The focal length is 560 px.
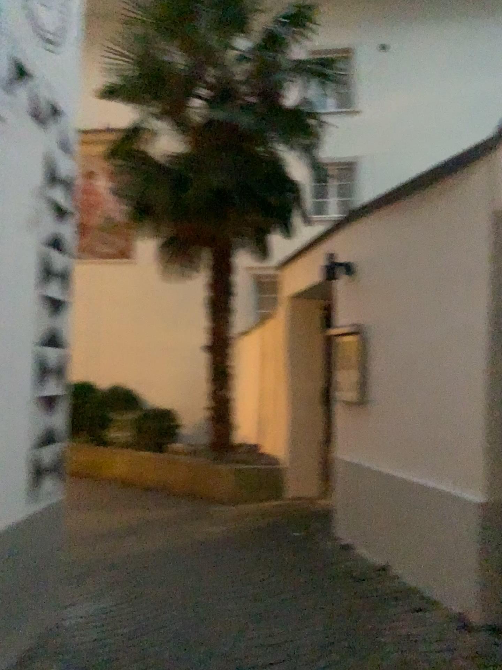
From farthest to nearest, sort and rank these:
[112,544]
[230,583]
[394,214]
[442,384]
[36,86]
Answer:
[112,544] → [394,214] → [230,583] → [442,384] → [36,86]

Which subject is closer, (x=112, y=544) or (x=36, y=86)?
(x=36, y=86)

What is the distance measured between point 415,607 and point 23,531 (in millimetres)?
2084

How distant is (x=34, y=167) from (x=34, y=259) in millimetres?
443

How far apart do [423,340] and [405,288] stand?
1.35 ft

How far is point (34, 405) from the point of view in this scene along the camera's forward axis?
9.06ft

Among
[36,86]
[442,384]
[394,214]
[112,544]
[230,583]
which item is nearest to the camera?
[36,86]

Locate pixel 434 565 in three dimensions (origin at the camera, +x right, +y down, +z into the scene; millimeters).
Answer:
(1006, 1297, 3057)

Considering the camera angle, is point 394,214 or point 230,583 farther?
point 394,214

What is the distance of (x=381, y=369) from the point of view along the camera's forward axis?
12.5 ft

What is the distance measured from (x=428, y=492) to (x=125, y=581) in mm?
1952

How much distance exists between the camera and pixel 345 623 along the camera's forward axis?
113 inches

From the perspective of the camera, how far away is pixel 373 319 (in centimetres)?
395

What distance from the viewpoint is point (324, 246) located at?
15.7 ft

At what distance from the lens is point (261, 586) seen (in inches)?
134

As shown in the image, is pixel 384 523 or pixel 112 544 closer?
pixel 384 523

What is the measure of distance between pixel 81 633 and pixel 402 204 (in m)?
3.13

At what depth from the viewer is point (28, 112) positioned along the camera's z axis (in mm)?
2654

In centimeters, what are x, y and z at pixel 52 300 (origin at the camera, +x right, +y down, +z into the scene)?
(-112, -15, 317)

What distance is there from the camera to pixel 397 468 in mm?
3564

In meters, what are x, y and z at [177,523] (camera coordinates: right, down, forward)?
(-0.64, 1.74, 4.97)

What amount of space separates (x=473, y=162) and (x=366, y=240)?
1.17m

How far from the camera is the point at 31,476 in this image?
2.75m
